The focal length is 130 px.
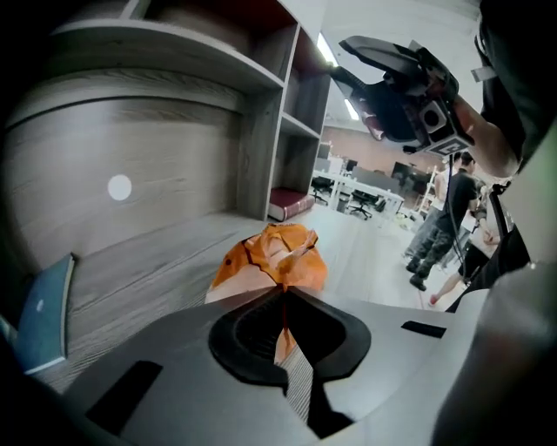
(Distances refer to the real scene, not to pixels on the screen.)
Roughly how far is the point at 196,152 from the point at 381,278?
0.511 m

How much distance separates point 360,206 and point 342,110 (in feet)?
9.700

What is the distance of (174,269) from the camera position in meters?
0.177

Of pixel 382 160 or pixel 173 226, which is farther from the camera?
pixel 382 160

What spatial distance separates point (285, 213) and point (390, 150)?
4.516 metres

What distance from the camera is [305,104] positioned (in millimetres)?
403

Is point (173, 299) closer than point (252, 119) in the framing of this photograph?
Yes

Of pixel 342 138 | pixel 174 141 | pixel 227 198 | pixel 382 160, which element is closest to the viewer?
pixel 174 141

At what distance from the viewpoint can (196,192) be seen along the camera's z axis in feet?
0.987

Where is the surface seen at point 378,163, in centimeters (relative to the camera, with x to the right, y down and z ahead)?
(286.5, -175.4, 317.1)

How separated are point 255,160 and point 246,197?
112 millimetres

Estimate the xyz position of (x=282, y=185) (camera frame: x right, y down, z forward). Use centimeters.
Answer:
(0.7, -17.1, 59.9)

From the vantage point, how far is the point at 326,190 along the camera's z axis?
3.066 metres

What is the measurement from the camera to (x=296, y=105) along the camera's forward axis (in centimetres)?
41.6

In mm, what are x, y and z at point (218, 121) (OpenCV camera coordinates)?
(-156, -251, 260)

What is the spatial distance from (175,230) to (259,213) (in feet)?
0.729

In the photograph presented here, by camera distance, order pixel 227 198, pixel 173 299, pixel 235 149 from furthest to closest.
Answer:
pixel 227 198 → pixel 235 149 → pixel 173 299

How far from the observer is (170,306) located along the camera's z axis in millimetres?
126

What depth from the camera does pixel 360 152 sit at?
11.120ft

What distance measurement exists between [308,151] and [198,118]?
1.285 feet

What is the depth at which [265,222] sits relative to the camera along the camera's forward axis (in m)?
0.365

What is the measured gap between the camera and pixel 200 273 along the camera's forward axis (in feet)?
0.602

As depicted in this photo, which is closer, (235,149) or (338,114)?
(235,149)
